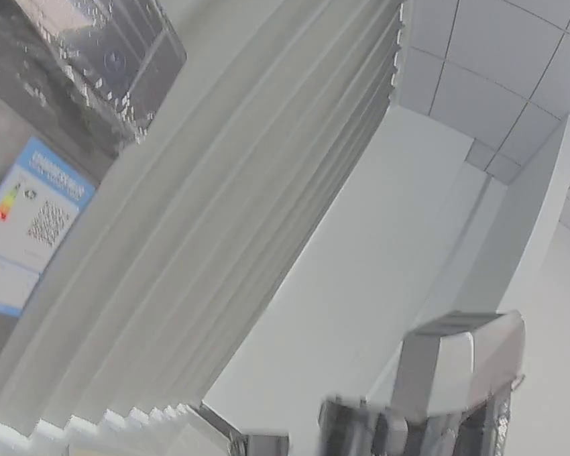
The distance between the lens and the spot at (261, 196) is 151.1 cm.
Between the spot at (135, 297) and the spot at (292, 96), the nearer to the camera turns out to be the spot at (135, 297).
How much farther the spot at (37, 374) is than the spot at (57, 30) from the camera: 60.1 cm.
